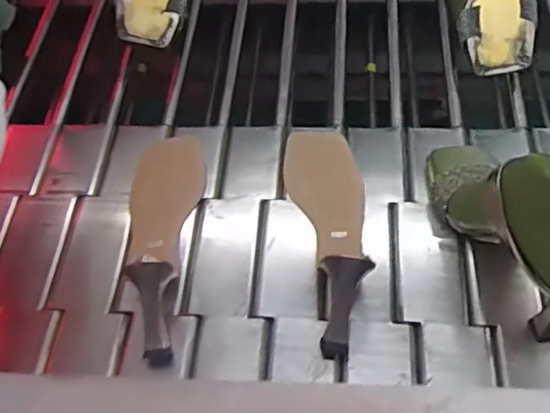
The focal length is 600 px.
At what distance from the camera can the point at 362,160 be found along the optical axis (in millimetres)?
630

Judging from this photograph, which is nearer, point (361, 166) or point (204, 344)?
point (204, 344)

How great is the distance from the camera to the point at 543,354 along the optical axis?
512 millimetres

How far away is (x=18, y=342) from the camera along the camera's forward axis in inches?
21.66

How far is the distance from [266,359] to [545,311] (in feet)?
0.78

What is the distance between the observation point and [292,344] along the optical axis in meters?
0.53

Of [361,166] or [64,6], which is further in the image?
[64,6]

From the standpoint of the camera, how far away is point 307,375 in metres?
0.51

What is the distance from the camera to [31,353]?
21.40 inches

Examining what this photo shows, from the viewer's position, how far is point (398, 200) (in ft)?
1.97

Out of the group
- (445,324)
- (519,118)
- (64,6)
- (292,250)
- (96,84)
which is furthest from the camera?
(96,84)

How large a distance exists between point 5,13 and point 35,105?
0.613ft

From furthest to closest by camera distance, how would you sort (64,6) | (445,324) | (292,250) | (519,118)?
(64,6) → (519,118) → (292,250) → (445,324)

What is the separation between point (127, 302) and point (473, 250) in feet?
1.07

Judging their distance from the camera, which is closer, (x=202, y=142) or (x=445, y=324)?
(x=445, y=324)

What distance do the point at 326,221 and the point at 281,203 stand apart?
1.94 inches

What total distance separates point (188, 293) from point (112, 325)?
75 mm

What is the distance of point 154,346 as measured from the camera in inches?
19.81

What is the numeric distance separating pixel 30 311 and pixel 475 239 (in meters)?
0.43

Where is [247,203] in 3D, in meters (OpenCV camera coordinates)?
(-0.028, -0.003, 0.616)

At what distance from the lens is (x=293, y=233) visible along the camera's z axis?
0.59 m

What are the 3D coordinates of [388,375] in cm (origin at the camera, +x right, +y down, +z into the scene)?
(9.5, 14.1, 50.5)

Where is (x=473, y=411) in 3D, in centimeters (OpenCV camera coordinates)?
(14.2, 14.7, 43.3)
